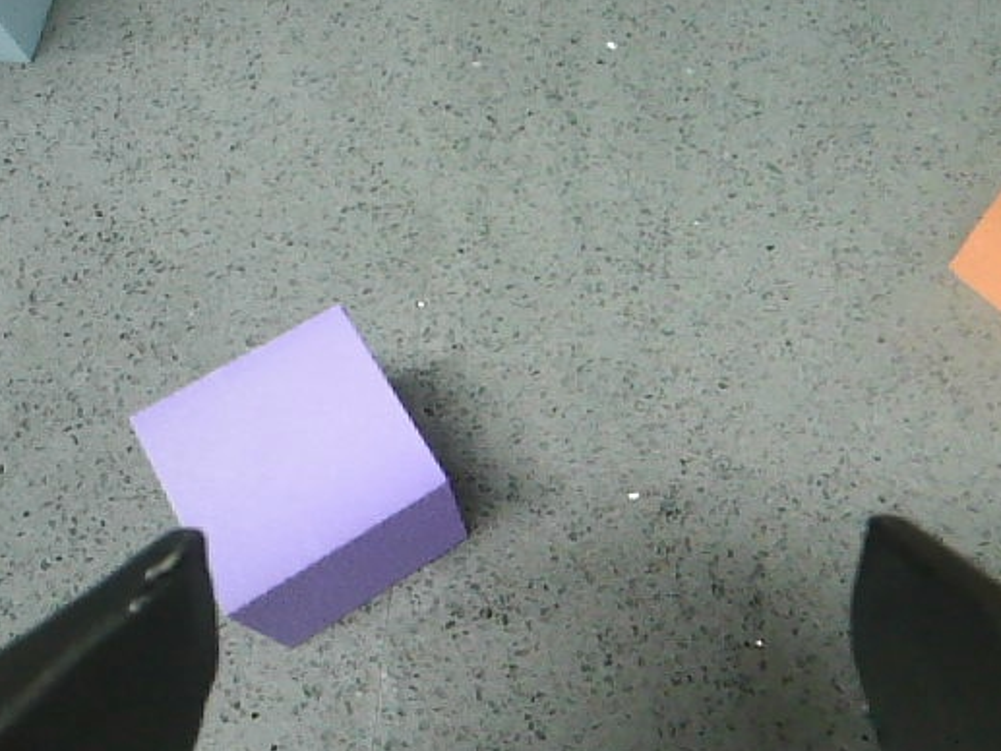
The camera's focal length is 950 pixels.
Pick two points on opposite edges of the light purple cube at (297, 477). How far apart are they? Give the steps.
Physical size ≈ 7.9 cm
Edges: (234, 362), (366, 601)
Size in pixels = √((366 - 234)² + (601 - 362)²) = 273 px
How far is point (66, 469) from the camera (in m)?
0.304
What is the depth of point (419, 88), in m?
0.366
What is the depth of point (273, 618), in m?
0.246
